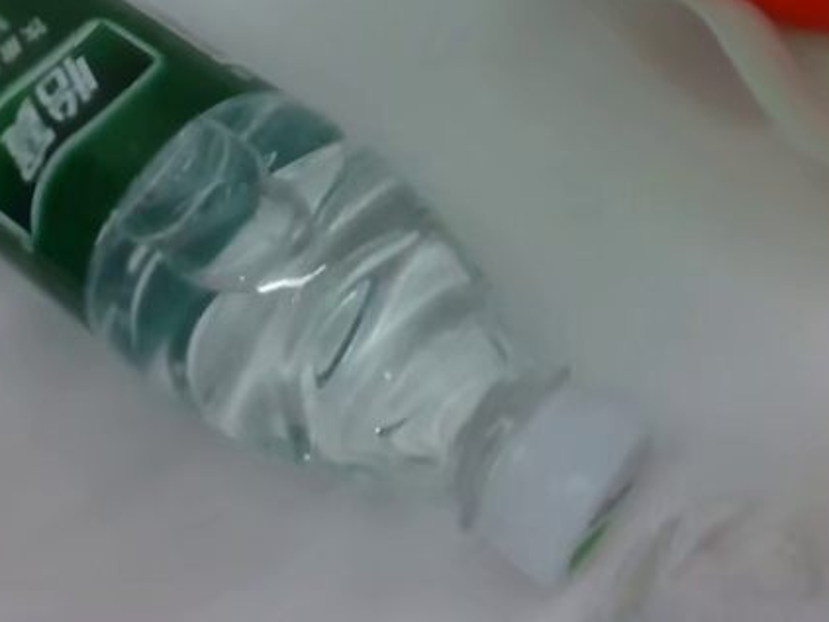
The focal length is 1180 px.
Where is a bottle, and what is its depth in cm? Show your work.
Position in the image: (257, 263)
Endpoints: (147, 373), (335, 127)
Apparent size = √((335 - 147)² + (373 - 127)²) = 310 px
Physical size ≈ 5.6 cm
Distance = focal length × physical size / apparent size = 1180 × 5.6 / 310 = 21.3 cm
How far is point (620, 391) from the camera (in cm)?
24.1
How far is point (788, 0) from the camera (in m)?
0.245
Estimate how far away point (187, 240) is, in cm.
20.6
